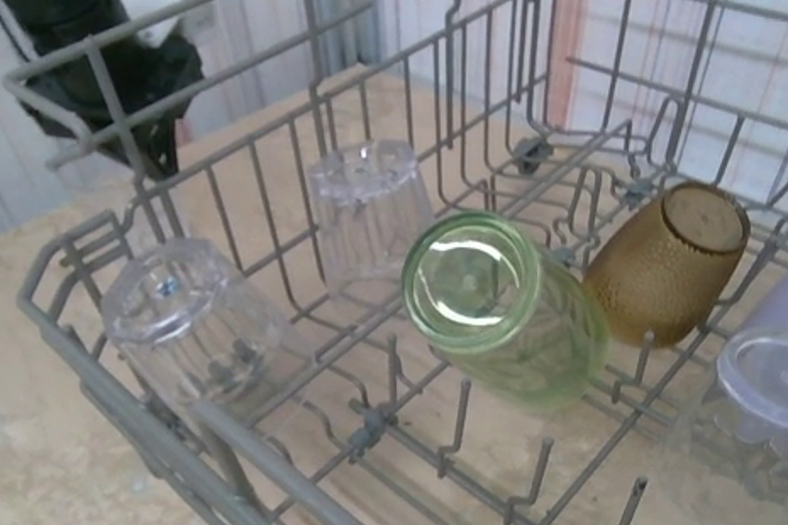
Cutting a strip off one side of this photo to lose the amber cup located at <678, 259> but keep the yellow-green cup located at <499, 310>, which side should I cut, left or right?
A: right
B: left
A: right
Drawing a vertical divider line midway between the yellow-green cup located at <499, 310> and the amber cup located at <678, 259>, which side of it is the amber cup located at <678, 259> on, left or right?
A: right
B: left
A: right
